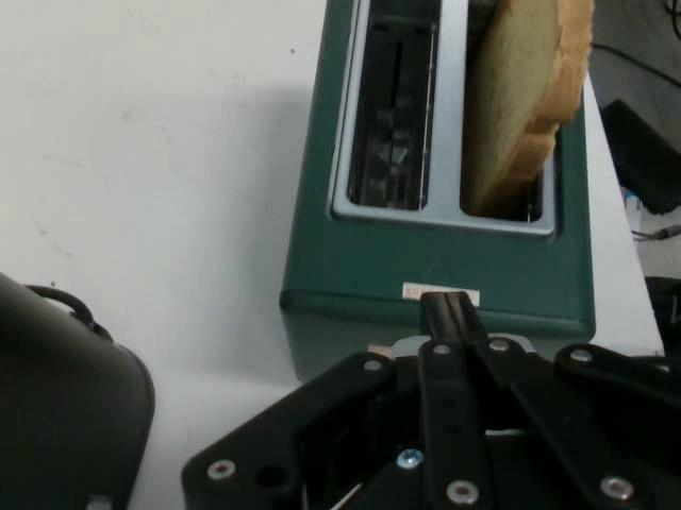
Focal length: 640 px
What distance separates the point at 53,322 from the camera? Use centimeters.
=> 27.0
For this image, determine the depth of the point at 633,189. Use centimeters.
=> 110.3
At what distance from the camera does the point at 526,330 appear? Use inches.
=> 9.9
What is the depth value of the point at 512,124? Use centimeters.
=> 28.5
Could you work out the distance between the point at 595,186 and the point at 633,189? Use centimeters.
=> 71.9
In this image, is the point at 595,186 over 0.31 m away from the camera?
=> yes
